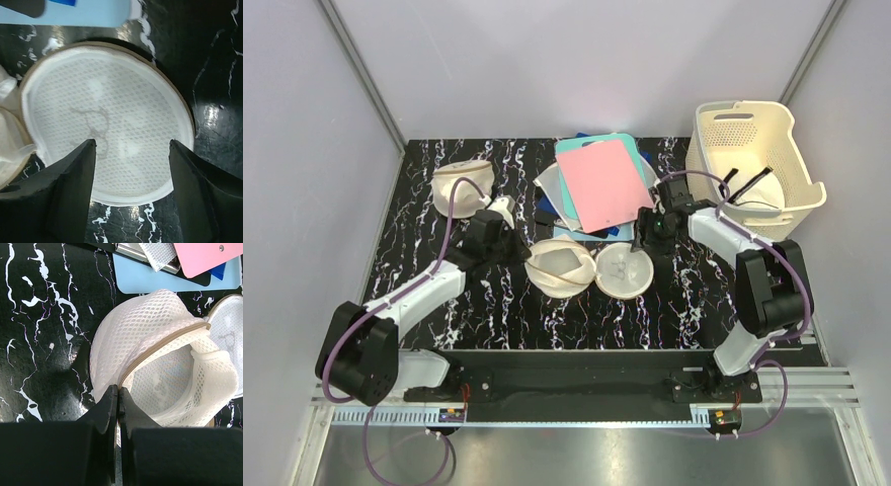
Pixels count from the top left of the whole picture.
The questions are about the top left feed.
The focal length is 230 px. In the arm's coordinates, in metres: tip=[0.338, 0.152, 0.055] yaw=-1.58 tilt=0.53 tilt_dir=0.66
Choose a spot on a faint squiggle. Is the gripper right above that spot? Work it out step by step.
Faint squiggle: at (97, 126)
Where the gripper would land: (149, 116)
Offset right in the image ≈ -0.050 m
Offset up in the image ≈ -0.018 m
Image right, in the arm's axes = (cos(yaw), sin(yaw)) = (cos(-1.58), sin(-1.58)) = (-0.009, -1.000)
Image up, in the arm's axes = (-sin(yaw), cos(yaw)) = (1.000, -0.009)
Move = offset right * image right + offset up * image up = -0.050 * (-0.009, -1.000) + (-0.018) * (1.000, -0.009) = (-0.018, 0.050) m
New position = tip + move = (0.338, 0.152) + (-0.018, 0.050) = (0.320, 0.202) m
Distance to move = sqrt((-0.018)^2 + 0.050^2) = 0.053 m
Lined up (within 0.02 m)? 0.053 >= 0.02, so no
